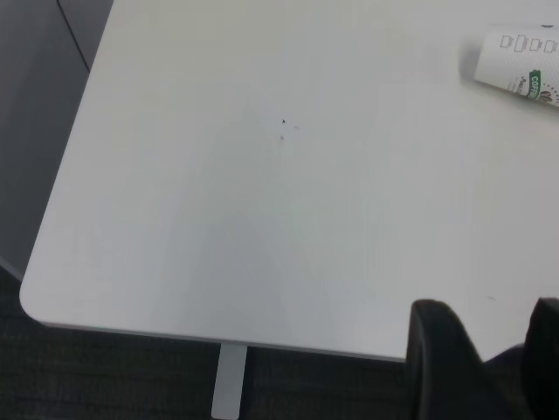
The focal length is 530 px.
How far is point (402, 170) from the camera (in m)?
0.53
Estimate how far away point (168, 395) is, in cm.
126.7
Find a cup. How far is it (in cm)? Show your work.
Location: (524, 70)
Edges: (516, 26), (516, 94)
Size in pixels = 94 - 26 = 68 px
Physical size: about 6.6 cm
Depth = focal length * physical size / size in pixels = 530 * 6.6 / 68 = 51.4 cm
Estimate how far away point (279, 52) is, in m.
0.60
